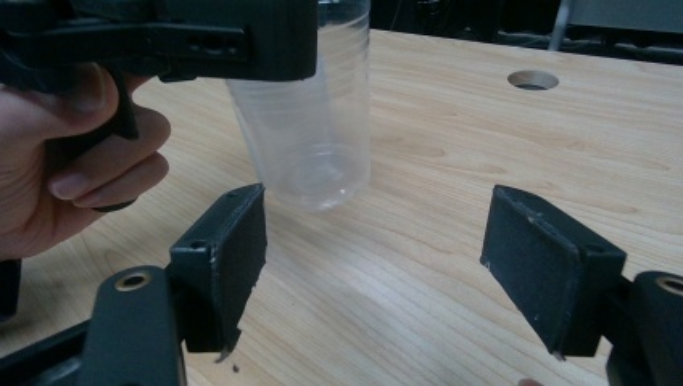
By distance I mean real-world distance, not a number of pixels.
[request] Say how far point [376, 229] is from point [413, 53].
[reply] 31.2 cm
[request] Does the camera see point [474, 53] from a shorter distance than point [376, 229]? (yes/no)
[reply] no
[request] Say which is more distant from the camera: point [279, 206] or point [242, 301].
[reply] point [279, 206]
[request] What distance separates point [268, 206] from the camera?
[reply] 27.2 cm
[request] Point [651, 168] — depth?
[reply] 25.6 cm
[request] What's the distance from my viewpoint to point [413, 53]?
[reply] 46.3 cm
